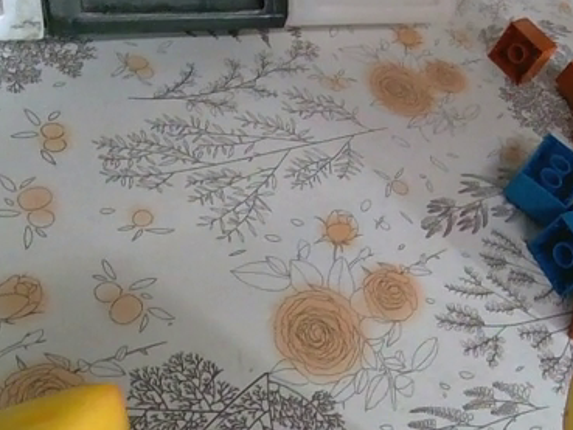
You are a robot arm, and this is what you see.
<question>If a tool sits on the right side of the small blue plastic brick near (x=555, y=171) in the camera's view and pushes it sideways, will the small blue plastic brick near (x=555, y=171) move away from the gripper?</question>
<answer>No</answer>
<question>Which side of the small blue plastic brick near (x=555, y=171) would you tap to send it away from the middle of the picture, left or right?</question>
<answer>Left</answer>
